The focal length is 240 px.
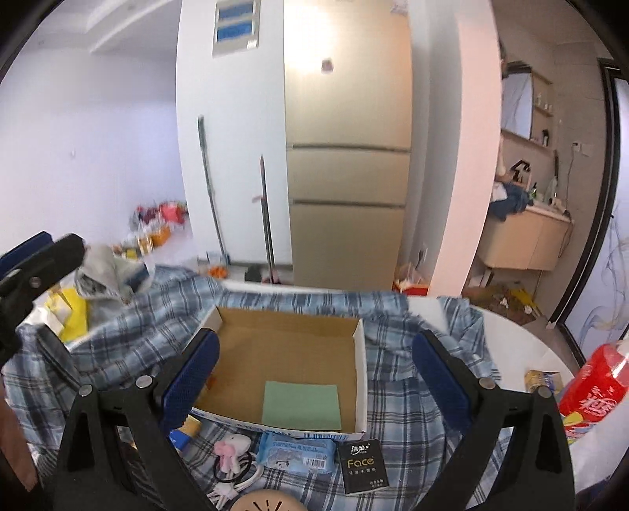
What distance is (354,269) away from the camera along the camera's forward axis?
1171 mm

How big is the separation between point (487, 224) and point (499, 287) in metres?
0.884

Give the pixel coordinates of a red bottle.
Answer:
(598,381)

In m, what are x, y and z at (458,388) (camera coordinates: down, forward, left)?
(0.043, 0.064, -0.050)

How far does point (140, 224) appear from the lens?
2246mm

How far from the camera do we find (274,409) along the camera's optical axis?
0.827 feet

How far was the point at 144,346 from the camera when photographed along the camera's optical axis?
11.90 inches

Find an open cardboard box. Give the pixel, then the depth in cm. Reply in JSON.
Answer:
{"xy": [364, 374], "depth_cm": 26.8}

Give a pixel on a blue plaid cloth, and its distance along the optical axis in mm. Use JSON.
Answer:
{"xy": [393, 413], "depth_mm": 253}

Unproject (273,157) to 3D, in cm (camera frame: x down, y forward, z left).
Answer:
(-66.0, 141.0, 25.5)

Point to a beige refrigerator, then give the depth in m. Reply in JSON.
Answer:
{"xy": [346, 157], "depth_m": 0.904}

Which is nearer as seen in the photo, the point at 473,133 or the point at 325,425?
the point at 325,425

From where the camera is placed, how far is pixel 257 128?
1317 mm

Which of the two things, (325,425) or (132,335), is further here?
(132,335)

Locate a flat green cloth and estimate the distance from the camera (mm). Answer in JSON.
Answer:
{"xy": [301, 405], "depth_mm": 261}

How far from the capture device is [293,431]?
0.207 m

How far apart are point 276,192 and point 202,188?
0.565 metres

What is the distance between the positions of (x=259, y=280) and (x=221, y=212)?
1.886 feet

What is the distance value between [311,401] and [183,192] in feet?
11.949

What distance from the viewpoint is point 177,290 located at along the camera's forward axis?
0.429 meters

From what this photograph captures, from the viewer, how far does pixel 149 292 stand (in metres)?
0.384
